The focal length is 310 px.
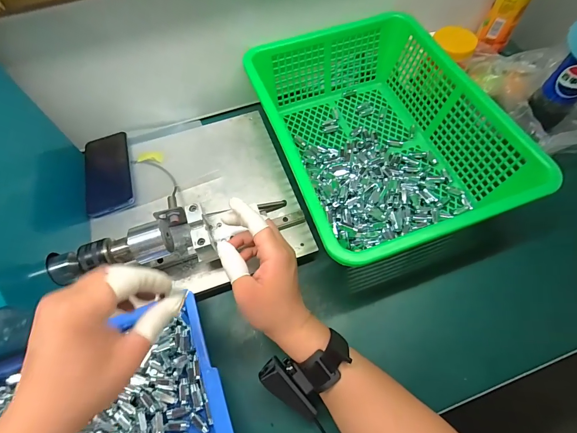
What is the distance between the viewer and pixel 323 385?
1.020 ft

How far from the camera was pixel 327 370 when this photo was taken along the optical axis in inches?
12.14

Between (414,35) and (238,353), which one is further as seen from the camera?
(414,35)

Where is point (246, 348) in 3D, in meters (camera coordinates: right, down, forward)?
(-0.056, 0.172, 0.402)

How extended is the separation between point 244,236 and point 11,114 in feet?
1.199

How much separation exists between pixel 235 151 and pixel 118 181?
0.187 m

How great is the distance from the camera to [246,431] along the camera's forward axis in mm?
363

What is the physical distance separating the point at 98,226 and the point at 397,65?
1.902 feet

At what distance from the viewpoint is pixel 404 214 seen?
1.553ft

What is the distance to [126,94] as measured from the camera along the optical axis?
50.6cm

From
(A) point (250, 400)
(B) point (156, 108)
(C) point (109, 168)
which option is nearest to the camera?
(A) point (250, 400)

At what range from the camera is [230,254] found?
0.329 m

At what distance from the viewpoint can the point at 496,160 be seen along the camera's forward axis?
1.452 ft

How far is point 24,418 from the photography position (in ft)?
0.653

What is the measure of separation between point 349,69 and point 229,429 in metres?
0.595

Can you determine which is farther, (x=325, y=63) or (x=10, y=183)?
(x=325, y=63)

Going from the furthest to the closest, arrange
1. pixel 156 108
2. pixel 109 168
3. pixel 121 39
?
pixel 156 108, pixel 109 168, pixel 121 39

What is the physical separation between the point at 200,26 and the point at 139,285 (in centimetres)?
42.9

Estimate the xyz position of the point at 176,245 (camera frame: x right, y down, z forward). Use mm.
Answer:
(-158, 41, 436)

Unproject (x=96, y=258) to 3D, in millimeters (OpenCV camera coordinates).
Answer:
(-213, 46, 342)

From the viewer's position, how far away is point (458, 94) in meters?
0.473

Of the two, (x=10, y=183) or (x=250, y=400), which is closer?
(x=250, y=400)

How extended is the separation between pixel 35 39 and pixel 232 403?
51.2 cm
